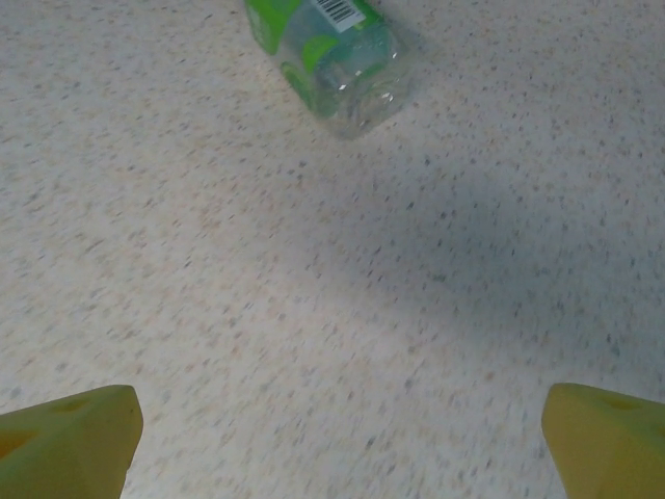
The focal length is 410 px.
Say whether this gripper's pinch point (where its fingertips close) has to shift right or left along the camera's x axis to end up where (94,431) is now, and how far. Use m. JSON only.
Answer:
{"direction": "left", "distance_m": 0.048}

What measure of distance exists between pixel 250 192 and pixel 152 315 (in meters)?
0.092

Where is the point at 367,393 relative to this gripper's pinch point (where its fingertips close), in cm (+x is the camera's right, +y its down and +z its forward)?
(1.6, 4.0, 12.3)

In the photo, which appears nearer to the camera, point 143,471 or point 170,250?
point 143,471

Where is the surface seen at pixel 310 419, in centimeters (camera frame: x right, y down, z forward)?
(-1.3, 8.7, 21.3)

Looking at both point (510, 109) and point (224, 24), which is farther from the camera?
point (224, 24)

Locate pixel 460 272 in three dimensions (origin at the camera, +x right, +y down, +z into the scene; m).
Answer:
(0.073, 0.011, 0.233)

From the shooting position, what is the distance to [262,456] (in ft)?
0.684

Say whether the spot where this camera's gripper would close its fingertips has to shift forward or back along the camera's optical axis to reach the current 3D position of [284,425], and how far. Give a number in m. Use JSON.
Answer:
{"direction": "forward", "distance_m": 0.119}

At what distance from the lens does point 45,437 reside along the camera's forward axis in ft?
0.220

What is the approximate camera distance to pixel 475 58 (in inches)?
10.80

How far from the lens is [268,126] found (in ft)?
0.863

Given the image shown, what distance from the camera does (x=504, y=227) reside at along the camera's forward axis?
0.788 ft

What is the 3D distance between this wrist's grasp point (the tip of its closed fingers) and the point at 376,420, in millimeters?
132

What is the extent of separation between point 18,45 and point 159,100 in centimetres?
11.8

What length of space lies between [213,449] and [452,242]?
0.173 m

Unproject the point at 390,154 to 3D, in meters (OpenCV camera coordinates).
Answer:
(0.035, -0.062, 0.255)

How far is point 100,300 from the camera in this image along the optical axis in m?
0.234

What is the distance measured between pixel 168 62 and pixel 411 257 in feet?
0.699

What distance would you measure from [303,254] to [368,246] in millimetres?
38

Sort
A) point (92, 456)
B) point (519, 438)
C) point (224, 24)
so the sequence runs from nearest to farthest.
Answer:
point (92, 456) < point (519, 438) < point (224, 24)

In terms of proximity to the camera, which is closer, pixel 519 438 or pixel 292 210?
pixel 519 438

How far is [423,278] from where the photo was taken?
233 millimetres

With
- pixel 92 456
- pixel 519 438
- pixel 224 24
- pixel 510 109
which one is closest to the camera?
pixel 92 456

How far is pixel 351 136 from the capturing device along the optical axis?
0.256 m

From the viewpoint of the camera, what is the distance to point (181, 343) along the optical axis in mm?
226

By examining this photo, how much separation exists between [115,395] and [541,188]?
246mm
